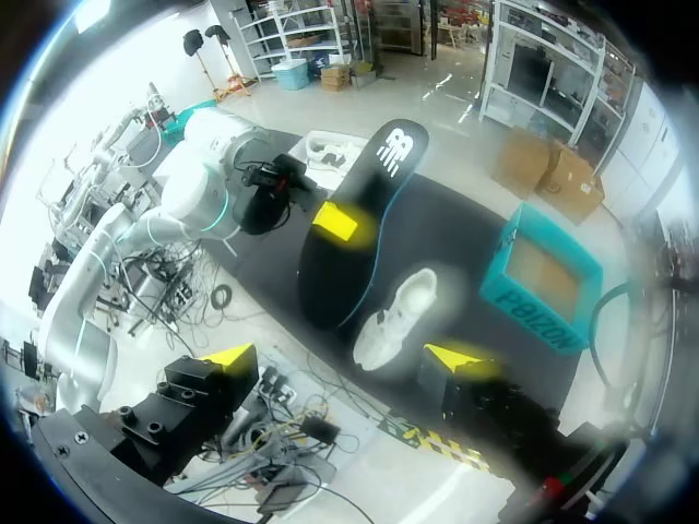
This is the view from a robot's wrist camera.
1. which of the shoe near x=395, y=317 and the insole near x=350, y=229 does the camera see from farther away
shoe
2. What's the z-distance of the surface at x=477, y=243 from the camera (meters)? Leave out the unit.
0.64
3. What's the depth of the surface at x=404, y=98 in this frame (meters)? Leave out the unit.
2.39
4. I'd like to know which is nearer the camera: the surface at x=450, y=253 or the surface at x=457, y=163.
surface at x=450, y=253
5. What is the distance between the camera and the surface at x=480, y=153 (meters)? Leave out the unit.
1.81
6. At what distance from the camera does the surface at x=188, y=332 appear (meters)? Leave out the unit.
1.48
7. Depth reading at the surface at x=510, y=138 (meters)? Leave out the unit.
1.32
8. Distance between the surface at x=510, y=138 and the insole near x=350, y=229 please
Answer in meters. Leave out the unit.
2.04
